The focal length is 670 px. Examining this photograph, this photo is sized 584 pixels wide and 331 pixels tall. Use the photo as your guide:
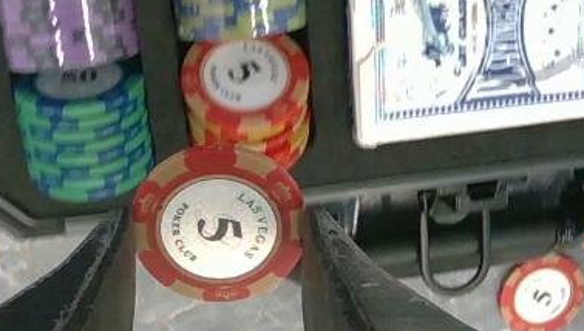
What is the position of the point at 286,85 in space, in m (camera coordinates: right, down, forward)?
(-0.002, -0.024, 0.205)

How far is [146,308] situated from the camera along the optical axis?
0.922 ft

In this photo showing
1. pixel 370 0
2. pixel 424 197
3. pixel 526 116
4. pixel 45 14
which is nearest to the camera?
pixel 45 14

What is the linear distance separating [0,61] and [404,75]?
0.122 meters

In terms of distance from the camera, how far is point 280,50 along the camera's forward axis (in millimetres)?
208

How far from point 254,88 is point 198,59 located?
0.065 ft

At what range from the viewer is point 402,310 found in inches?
3.57

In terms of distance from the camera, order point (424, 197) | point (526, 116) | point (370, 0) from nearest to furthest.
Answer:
point (370, 0) → point (526, 116) → point (424, 197)

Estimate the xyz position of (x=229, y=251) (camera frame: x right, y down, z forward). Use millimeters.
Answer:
(-14, 19, 150)

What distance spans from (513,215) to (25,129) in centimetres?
19.1

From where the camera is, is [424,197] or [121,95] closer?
[121,95]

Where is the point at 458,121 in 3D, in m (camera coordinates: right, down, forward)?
(0.052, -0.014, 0.216)

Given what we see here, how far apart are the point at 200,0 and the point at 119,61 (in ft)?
0.122

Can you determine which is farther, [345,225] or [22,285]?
[22,285]

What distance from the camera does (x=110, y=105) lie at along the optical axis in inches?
7.44

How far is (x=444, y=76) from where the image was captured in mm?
211

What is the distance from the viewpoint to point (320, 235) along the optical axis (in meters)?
0.122

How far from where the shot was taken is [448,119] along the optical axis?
0.215 m

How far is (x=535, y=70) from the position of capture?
8.30 inches

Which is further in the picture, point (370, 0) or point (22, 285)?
point (22, 285)

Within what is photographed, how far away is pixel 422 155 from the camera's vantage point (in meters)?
0.223

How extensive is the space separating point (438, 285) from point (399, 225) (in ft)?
0.090

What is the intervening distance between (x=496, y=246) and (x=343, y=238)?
0.170 m
